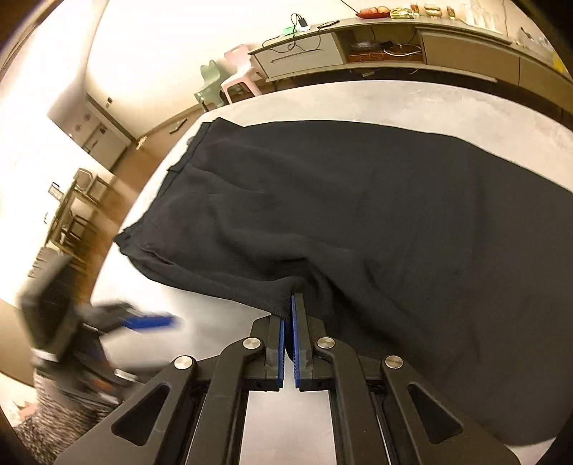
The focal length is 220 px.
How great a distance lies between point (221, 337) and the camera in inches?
8.24

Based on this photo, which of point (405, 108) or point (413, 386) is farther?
point (405, 108)

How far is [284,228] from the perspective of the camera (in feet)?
0.720

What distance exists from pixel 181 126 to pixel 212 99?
2.967 feet

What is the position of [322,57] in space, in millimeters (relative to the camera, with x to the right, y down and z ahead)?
(226, -1168, 1022)

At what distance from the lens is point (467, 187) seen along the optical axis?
0.502 ft

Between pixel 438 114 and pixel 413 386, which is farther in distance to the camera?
pixel 438 114

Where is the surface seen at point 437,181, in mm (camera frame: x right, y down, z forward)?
(143, -58, 171)

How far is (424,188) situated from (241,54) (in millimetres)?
2153

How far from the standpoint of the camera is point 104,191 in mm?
3234

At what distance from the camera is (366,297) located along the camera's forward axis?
0.152 metres

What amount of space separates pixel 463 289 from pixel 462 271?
1.4 centimetres

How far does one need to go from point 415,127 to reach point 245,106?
0.397 m

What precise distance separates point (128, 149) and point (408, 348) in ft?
18.272

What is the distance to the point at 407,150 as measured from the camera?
20.1 centimetres

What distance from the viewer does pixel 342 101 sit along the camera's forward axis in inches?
11.66

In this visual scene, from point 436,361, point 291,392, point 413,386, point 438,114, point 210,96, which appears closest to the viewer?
point 413,386

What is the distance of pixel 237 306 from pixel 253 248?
0.067m

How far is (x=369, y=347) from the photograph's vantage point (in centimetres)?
14.3

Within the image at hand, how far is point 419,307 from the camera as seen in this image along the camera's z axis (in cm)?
13.8

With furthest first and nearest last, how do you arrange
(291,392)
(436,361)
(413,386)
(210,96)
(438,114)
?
(210,96), (438,114), (291,392), (436,361), (413,386)

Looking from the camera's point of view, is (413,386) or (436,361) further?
(436,361)

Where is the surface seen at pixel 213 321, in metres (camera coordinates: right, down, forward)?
(-0.080, 0.085, 0.223)
